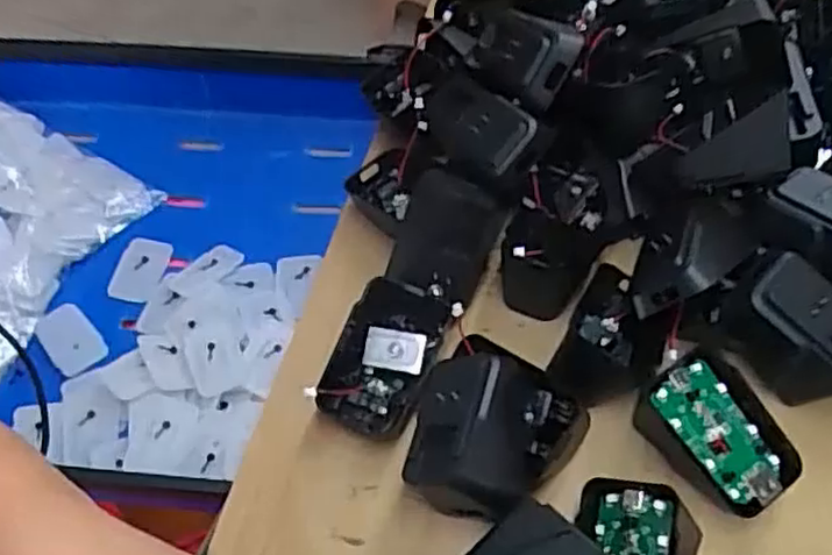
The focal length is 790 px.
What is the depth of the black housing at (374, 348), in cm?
36.9
